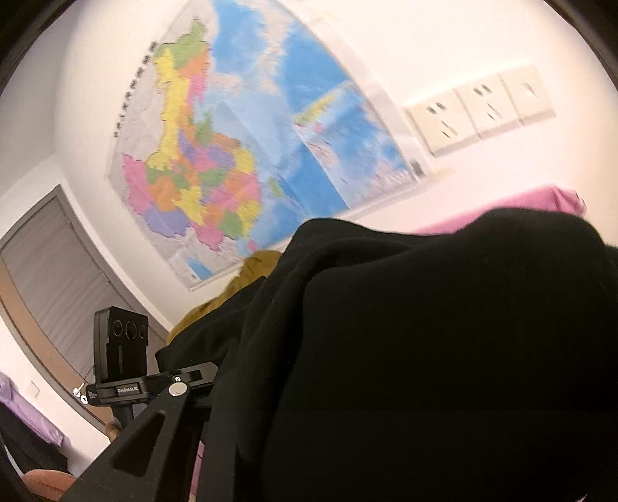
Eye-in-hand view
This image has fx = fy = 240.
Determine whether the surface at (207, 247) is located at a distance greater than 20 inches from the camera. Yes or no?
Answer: Yes.
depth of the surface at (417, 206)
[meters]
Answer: Roughly 0.386 meters.
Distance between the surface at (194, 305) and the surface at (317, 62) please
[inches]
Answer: Somewhere around 40.7 inches.
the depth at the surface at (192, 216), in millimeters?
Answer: 611 millimeters or so.
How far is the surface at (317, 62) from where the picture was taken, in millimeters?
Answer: Somewhere near 279 millimeters.
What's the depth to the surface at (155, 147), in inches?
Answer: I'd estimate 19.2 inches.
